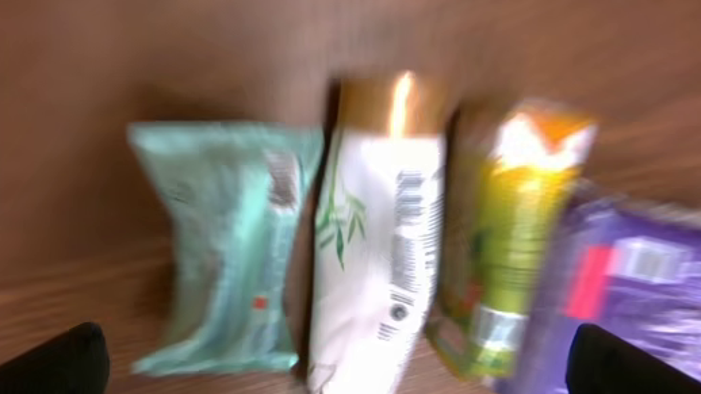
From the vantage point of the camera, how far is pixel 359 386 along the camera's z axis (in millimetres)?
214

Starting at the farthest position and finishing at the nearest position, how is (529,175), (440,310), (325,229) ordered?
(440,310)
(325,229)
(529,175)

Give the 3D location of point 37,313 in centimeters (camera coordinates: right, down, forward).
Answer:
(-16.4, 6.1, 22.1)

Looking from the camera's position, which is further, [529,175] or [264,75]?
[264,75]

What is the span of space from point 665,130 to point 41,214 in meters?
0.342

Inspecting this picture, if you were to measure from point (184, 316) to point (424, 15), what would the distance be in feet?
0.627

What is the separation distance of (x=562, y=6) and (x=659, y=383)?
0.213m

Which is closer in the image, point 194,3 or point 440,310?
point 194,3

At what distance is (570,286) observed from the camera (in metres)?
0.206

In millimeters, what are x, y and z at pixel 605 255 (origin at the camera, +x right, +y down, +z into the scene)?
(117, 27, 207)

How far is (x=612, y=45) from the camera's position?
0.789 ft

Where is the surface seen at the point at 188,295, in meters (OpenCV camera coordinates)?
(-0.082, 0.050, 0.219)

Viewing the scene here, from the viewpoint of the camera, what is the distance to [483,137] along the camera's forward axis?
203 millimetres

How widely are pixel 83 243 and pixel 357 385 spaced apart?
0.509 feet

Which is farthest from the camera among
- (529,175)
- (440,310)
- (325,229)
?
(440,310)

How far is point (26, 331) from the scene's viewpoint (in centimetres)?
22.2

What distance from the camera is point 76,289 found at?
0.222 meters

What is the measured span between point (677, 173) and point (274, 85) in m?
0.242

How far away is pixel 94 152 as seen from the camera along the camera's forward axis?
8.13 inches

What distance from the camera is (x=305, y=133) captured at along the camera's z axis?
0.209 m

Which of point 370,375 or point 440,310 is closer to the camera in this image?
point 370,375

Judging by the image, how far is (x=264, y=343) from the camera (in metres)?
0.208

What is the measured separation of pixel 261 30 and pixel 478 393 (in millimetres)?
252
